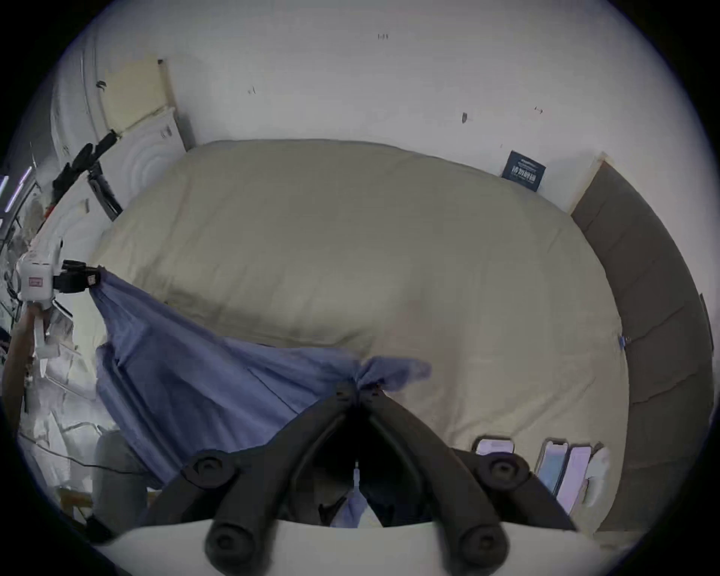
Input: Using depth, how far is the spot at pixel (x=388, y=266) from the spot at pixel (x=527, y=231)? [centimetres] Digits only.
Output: 43.1
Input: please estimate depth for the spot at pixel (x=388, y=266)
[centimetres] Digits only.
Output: 37.2
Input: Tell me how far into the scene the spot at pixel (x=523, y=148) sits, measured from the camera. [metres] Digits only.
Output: 0.553
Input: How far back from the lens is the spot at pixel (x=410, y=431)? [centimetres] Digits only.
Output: 6.4
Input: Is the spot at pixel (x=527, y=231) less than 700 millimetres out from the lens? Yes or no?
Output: Yes.
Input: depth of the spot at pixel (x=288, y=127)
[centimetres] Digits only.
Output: 78.9
